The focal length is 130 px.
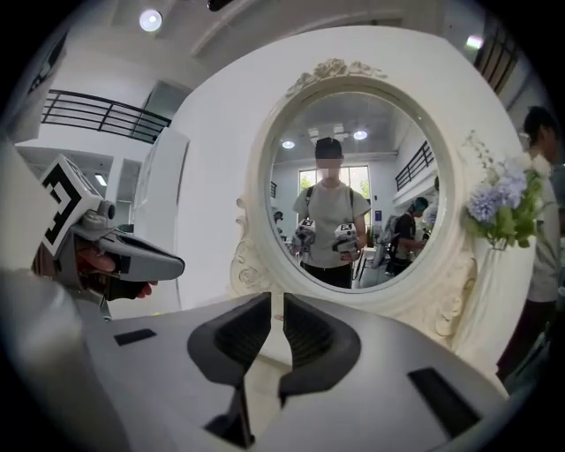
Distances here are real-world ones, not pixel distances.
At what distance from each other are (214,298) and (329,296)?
13.96 inches

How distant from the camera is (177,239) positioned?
2.974 ft

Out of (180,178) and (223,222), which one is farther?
(180,178)

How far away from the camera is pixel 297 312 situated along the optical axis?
0.08 m

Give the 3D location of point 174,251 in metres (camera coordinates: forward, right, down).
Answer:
(0.927, -0.866, 0.185)

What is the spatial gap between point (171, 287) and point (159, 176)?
910 mm

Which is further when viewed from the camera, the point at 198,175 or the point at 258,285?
the point at 198,175

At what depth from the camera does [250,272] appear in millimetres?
350

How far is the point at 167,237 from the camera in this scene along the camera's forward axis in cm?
88.2

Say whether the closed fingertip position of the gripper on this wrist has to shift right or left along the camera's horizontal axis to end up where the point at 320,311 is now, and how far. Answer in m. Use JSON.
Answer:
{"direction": "right", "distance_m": 0.032}

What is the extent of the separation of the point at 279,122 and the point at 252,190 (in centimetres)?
22.8

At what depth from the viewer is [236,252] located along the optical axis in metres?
0.40

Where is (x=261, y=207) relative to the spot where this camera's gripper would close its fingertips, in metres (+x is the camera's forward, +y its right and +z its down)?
(0.245, -0.040, -0.109)

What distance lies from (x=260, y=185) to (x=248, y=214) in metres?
0.09

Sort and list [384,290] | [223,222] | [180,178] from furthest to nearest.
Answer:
[180,178]
[223,222]
[384,290]

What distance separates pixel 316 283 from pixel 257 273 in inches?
6.23

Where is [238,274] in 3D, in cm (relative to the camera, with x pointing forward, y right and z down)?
(37.6, -12.1, 13.8)

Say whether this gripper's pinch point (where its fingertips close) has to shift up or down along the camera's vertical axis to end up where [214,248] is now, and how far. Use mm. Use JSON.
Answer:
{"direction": "down", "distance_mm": 44}

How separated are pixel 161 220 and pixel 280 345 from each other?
1.15 metres

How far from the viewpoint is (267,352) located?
197 millimetres

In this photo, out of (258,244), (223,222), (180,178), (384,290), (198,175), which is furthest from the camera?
(180,178)

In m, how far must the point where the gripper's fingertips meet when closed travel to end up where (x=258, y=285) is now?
0.27

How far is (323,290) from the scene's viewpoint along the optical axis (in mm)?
275

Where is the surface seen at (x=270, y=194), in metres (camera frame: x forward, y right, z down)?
(0.372, -0.025, -0.097)

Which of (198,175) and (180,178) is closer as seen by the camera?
(198,175)

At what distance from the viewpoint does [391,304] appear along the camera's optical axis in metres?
0.19

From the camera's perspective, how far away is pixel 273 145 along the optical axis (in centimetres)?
36.0
